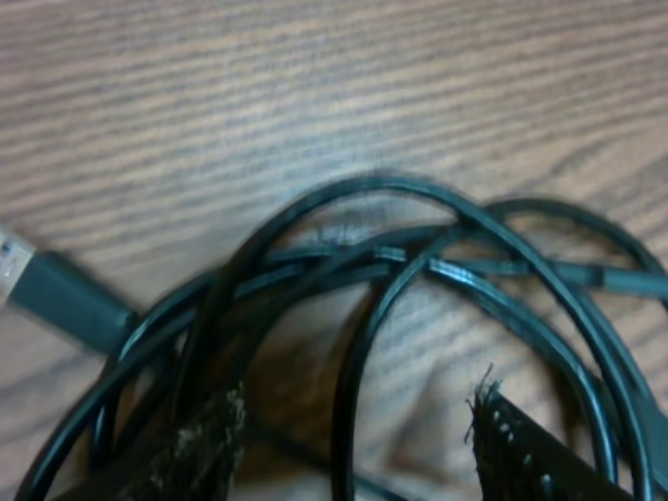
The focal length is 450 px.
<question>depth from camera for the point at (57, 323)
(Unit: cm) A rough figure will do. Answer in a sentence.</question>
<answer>The point at (57, 323) appears at a camera distance of 11 cm.</answer>
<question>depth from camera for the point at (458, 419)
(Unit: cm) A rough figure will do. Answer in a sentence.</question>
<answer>The point at (458, 419) appears at a camera distance of 12 cm.</answer>
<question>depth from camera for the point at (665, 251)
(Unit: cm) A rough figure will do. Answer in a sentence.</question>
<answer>The point at (665, 251) appears at a camera distance of 13 cm.</answer>
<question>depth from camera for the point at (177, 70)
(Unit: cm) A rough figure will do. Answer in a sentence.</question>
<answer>The point at (177, 70) appears at a camera distance of 12 cm.</answer>
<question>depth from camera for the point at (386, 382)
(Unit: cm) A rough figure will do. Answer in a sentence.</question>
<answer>The point at (386, 382) appears at a camera distance of 12 cm.</answer>
